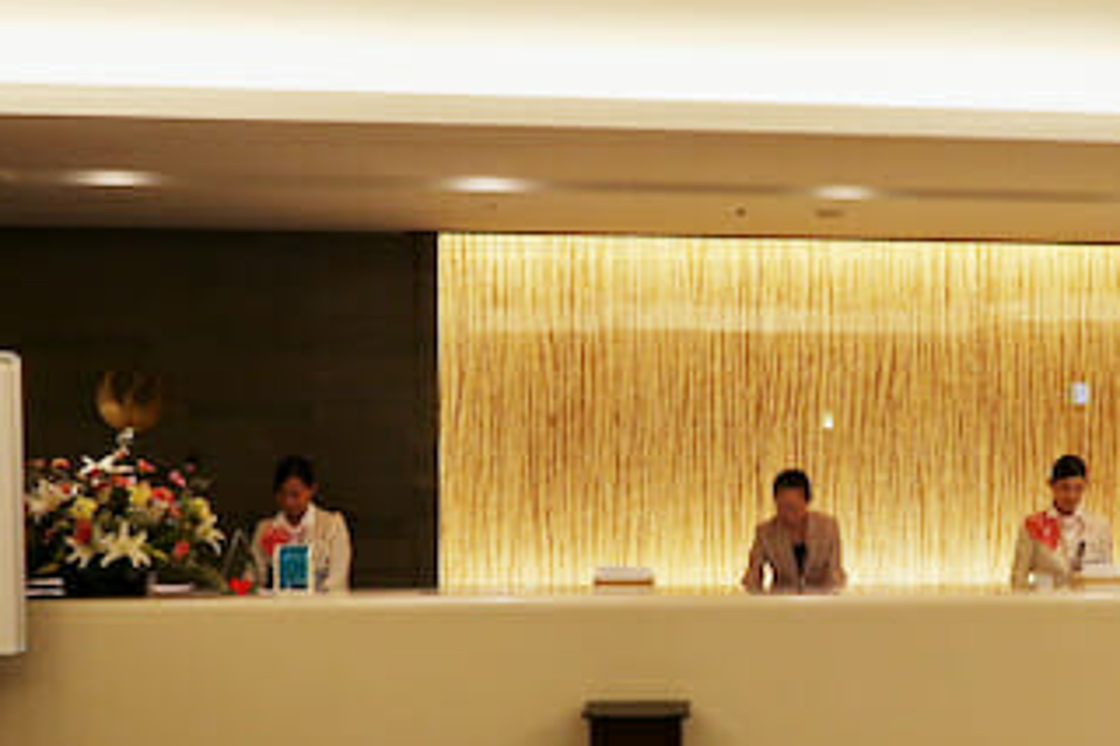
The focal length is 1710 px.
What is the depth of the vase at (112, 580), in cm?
681.6
